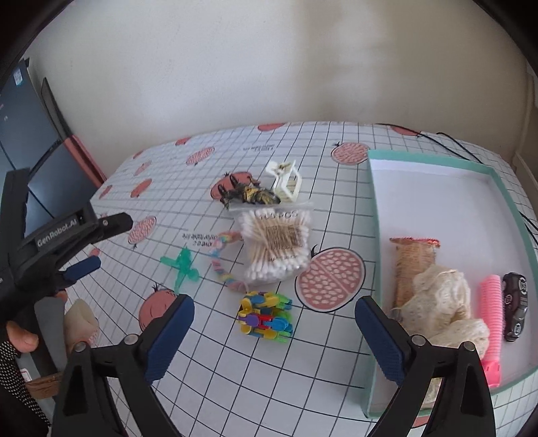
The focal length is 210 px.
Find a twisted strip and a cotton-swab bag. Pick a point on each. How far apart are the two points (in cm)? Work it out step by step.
Twisted strip: at (226, 277), depth ≈ 21.4 cm
Cotton-swab bag: at (275, 245), depth ≈ 18.2 cm
Offset across the image ≈ 6.3 cm
Depth offset = 21.4 - 18.2 = 3.2 cm
Straight-line distance = √(offset across the image² + depth offset²) = √(6.3² + 3.2²) = 7.1 cm
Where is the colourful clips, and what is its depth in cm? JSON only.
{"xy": [265, 317], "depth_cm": 14.7}
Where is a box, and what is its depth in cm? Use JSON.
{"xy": [437, 201], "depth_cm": 19.3}
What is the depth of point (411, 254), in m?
0.147
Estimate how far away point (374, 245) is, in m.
0.191
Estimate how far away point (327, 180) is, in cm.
26.4
